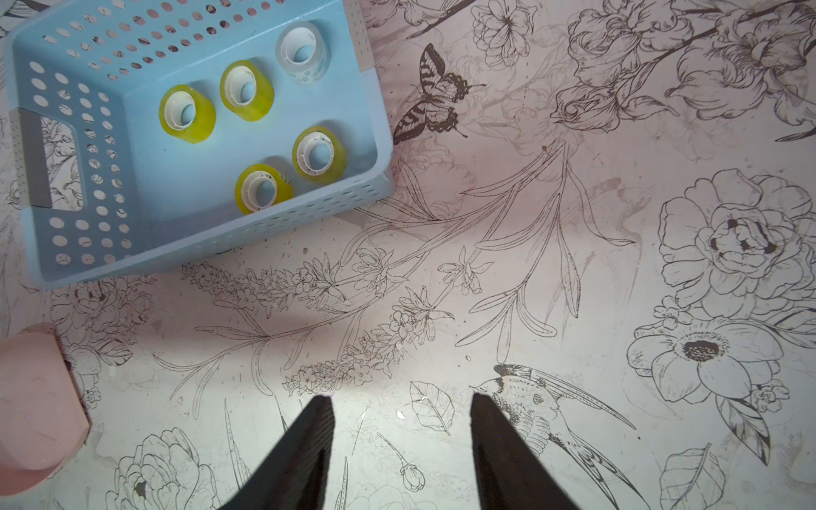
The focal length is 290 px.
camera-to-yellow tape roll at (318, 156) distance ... 27.4 centimetres
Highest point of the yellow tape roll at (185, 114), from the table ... 2.3 centimetres
